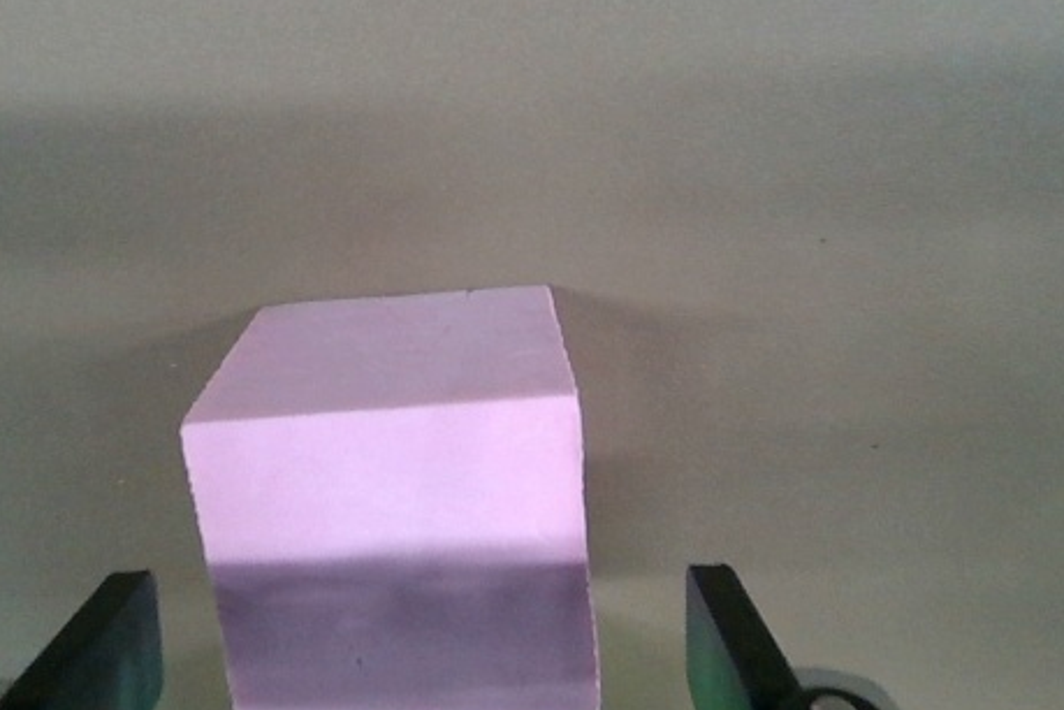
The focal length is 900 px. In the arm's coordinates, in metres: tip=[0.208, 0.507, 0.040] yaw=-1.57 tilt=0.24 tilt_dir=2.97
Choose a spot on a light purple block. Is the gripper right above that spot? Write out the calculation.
Light purple block: at (399, 495)
Going straight down, the gripper lands at: (425, 581)
Gap right in the image ≈ -0.001 m
Gap up in the image ≈ 0.034 m
Image right, in the arm's axes = (cos(yaw), sin(yaw)) = (cos(-1.57), sin(-1.57)) = (0.001, -1.000)
Image up, in the arm's axes = (-sin(yaw), cos(yaw)) = (1.000, 0.001)
Move = gap right × image right + gap up × image up = -0.001 × (0.001, -1.000) + 0.034 × (1.000, 0.001) = (0.034, 0.001) m
Target = tip + move = (0.208, 0.507) + (0.034, 0.001) = (0.242, 0.508) m
Length of the move = √(0.034² + 0.001²) = 0.034 m
Lined up (within 0.02 m)? 0.034 ≥ 0.02, so no
